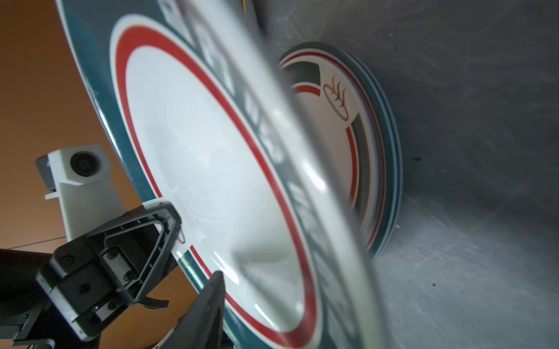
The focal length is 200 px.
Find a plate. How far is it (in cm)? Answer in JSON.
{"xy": [336, 89], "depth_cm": 14.1}
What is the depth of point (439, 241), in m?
0.119
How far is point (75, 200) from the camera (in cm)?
17.0
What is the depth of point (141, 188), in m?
0.166
